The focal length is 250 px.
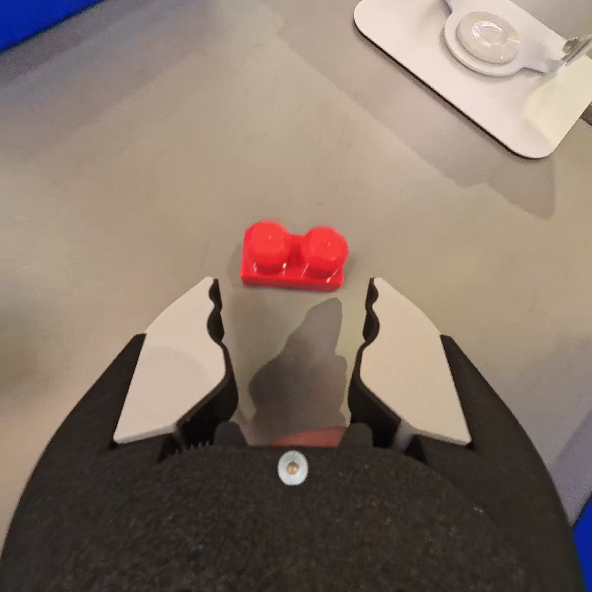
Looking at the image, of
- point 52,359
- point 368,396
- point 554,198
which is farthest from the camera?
point 554,198

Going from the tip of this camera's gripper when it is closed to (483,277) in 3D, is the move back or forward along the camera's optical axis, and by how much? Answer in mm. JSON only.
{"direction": "forward", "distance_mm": 44}

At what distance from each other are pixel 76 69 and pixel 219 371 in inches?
10.68

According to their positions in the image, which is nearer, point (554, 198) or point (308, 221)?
point (308, 221)

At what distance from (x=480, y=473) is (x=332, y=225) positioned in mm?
160

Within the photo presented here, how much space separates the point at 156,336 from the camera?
86mm

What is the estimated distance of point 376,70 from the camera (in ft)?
0.74

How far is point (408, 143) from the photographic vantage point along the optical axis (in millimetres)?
210

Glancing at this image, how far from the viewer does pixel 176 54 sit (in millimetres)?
205

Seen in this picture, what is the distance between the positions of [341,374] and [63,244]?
19.6cm

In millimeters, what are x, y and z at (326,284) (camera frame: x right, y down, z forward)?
(19, -7, 155)

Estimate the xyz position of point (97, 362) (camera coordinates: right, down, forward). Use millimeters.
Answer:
(-116, 39, 145)

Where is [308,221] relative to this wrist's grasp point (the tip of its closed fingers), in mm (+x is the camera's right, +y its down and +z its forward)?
(10, -45, 39)

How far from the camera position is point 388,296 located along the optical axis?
108 mm

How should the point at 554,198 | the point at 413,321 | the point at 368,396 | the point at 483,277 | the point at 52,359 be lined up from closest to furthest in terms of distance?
1. the point at 368,396
2. the point at 413,321
3. the point at 52,359
4. the point at 483,277
5. the point at 554,198

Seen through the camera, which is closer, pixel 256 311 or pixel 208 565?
pixel 208 565

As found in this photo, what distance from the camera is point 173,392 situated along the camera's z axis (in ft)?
0.22

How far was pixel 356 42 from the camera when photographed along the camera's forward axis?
23.1 centimetres

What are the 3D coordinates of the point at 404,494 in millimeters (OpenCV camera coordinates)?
(20, 37, 46)

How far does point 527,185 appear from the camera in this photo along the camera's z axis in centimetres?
21.3

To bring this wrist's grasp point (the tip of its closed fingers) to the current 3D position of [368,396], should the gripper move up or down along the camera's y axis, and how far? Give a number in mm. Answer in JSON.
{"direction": "down", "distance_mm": 37}

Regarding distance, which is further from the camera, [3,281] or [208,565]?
[3,281]

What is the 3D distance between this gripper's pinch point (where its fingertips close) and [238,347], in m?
0.06

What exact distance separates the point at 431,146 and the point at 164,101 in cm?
22.0

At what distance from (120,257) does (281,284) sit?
0.346ft

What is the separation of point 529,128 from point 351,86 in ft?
0.54

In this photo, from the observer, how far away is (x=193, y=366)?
0.07 meters
